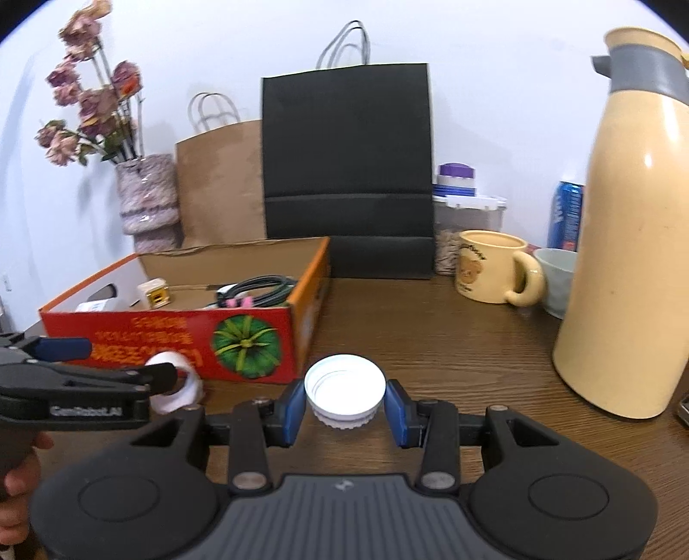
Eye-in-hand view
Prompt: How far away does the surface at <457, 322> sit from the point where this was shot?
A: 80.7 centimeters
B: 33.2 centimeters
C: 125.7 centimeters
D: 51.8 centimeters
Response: B

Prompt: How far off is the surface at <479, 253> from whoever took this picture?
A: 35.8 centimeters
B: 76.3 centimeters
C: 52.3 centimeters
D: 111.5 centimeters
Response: A

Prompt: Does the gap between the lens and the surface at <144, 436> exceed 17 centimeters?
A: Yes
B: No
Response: B

